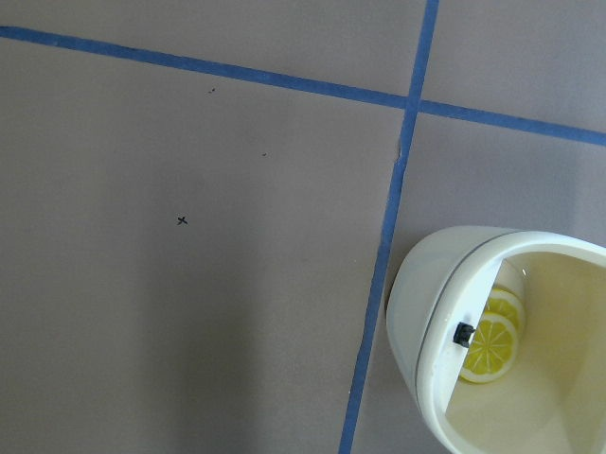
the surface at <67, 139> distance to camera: 13.9 inches
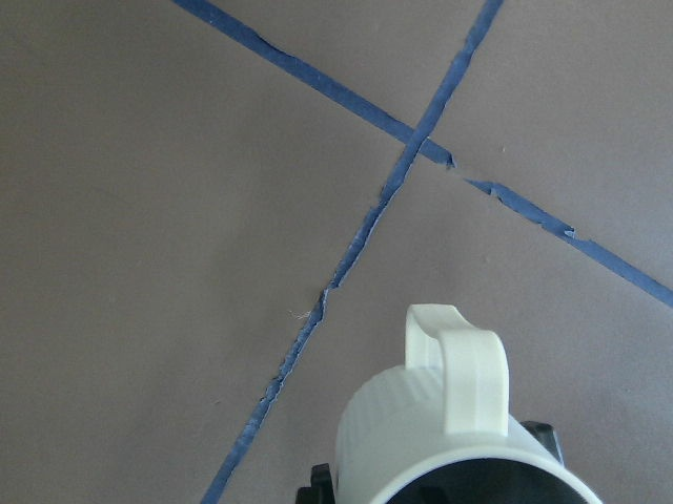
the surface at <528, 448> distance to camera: 5.2 inches
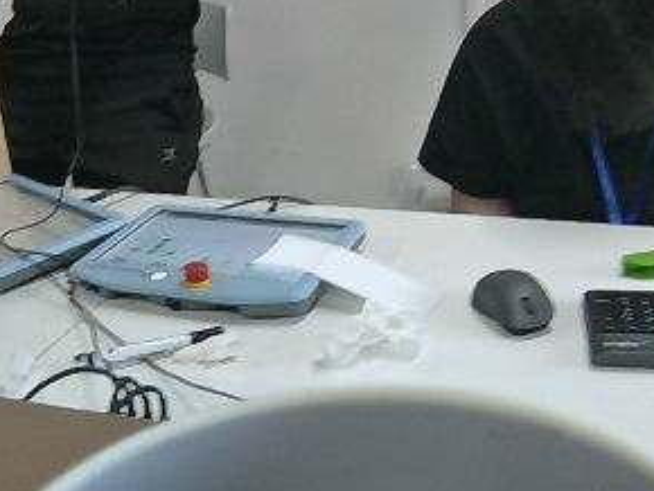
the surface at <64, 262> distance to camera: 47.9 inches
